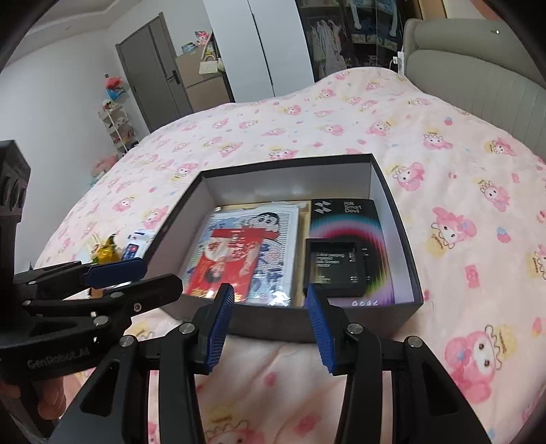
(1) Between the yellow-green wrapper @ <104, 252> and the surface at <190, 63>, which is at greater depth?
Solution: The surface at <190, 63> sits farther back.
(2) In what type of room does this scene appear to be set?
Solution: The scene appears to be set in a bedroom.
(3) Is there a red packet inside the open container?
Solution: Yes, a red packet lies inside the open container.
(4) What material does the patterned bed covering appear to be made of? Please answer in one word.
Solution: Fabric.
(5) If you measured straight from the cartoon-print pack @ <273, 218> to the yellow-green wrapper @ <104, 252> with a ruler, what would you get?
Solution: 14.7 inches
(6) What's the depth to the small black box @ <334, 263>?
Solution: Estimated at 9.6 inches.
